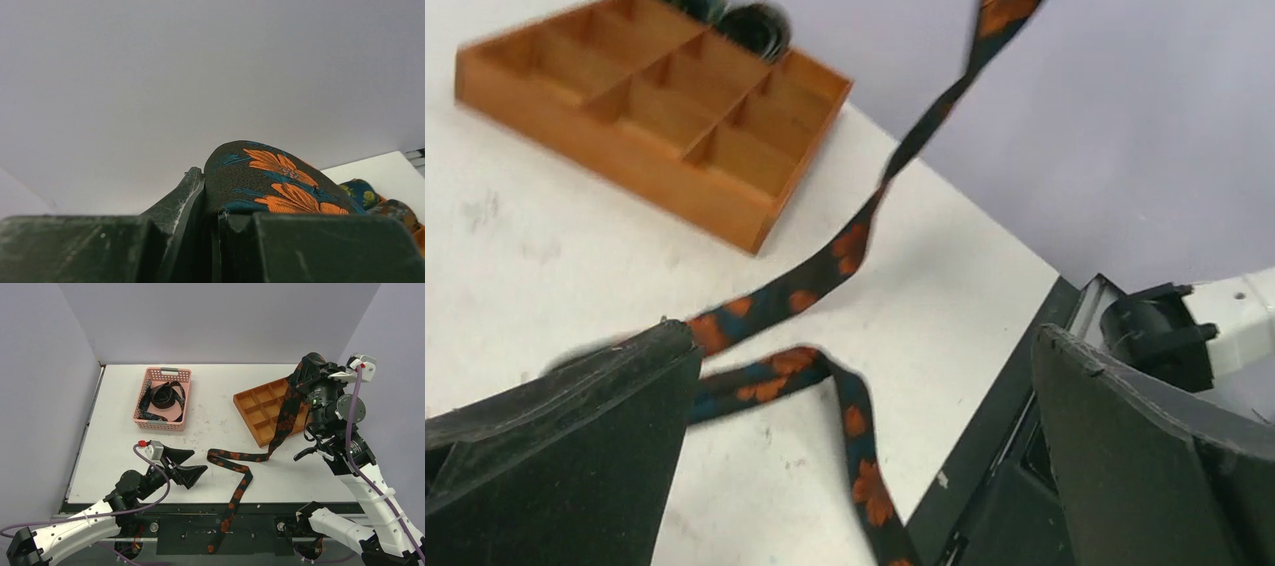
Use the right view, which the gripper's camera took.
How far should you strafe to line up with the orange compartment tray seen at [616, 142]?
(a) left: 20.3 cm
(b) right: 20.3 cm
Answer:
a
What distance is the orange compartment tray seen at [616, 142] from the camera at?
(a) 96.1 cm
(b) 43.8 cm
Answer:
b
